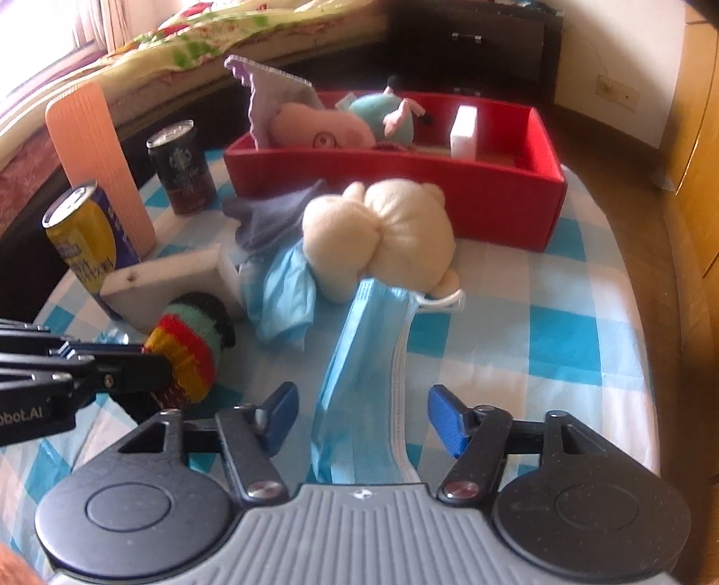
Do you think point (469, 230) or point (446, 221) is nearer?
point (446, 221)

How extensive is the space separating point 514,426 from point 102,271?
0.26 meters

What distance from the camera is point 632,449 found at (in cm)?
14.0

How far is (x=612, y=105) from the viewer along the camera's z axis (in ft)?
2.57

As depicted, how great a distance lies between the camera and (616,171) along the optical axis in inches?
32.01

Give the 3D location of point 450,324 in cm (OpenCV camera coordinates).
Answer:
(5.5, 0.8, 20.6)

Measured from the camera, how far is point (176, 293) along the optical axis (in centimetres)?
17.8

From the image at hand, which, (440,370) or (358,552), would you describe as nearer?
(358,552)

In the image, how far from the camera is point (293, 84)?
0.25 m

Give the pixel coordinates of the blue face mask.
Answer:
(359, 381)

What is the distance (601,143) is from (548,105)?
42.8 centimetres

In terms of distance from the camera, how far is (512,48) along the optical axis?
0.63 meters

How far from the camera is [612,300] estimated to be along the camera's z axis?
20.2cm

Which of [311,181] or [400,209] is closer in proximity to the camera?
[400,209]

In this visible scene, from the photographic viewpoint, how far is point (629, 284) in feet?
0.71

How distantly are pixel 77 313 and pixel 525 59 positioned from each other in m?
1.07

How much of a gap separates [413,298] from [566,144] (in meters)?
1.16

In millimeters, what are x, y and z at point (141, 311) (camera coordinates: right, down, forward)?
(-145, 0, 186)
